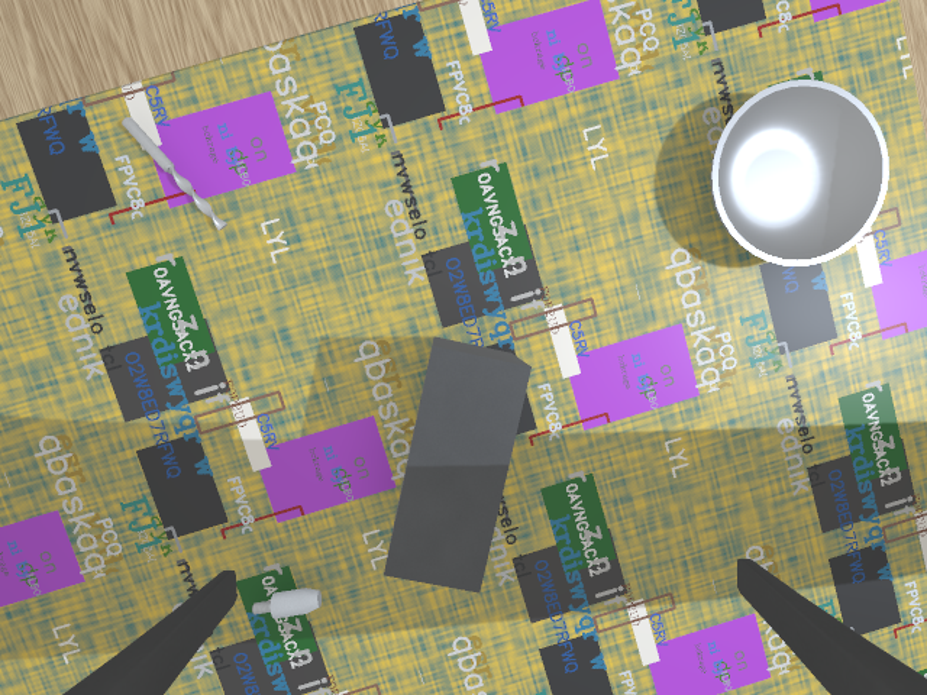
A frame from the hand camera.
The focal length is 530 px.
- Where does the bowl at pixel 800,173 lie vertically with respect to the gripper's line of approach, according to the wrist camera? (in mm)
= up 127
- Where does the plug lie vertically with respect to the gripper's line of approach, according to the wrist camera? (in mm)
= down 94
- Where does the drill bit lie vertically with respect to the gripper's line of approach, according to the wrist camera? (in mm)
= up 125
- Where does the spot at pixel 910,87 lie vertically with respect to the gripper's line of approach, according to the wrist camera? (in mm)
= up 172
